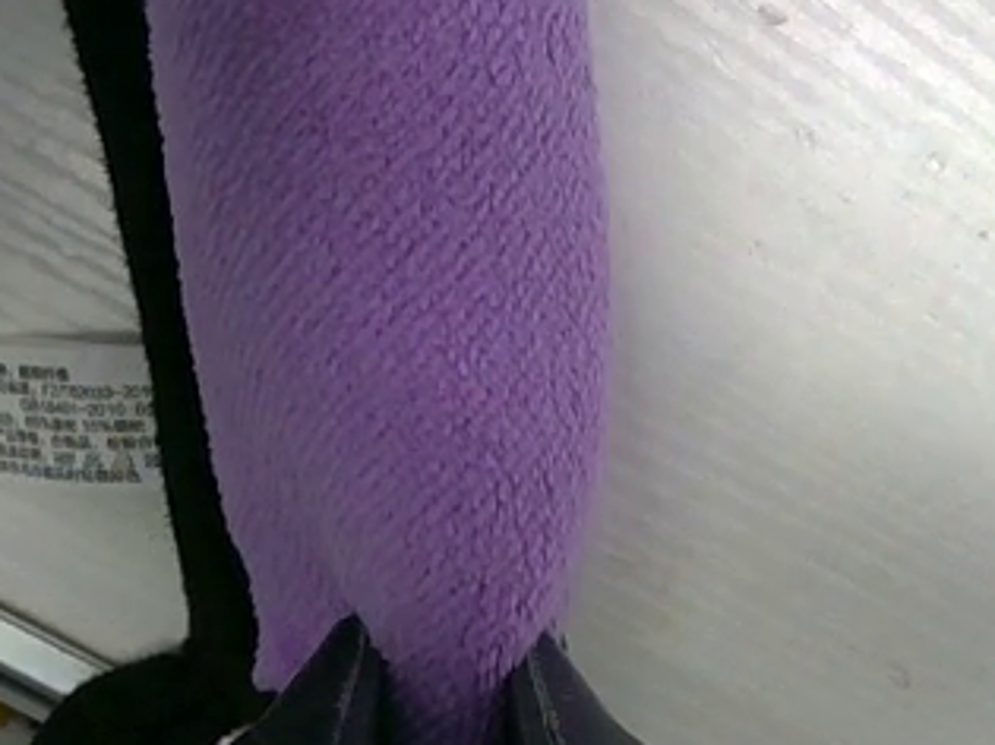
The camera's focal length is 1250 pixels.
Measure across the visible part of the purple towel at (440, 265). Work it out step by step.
Physical size ≈ 4.6 cm
Edge pixels: (182, 285), (607, 253)
Size in pixels = √((607 − 182)² + (285 − 253)²) = 426 px
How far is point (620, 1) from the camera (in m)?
0.154
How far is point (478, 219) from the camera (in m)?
0.125
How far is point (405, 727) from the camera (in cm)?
13.1
